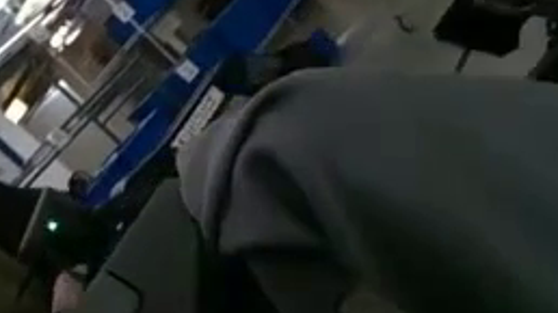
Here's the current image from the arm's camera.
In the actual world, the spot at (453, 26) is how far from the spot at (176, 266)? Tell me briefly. That's roughly 19.8 cm.
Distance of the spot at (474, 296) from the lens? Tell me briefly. Approximately 9.7 cm.
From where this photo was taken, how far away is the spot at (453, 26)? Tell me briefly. The spot at (453, 26) sits about 25.3 cm away.
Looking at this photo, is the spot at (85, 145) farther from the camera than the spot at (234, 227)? Yep
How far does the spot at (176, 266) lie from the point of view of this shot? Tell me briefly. It's 7.7 cm away.
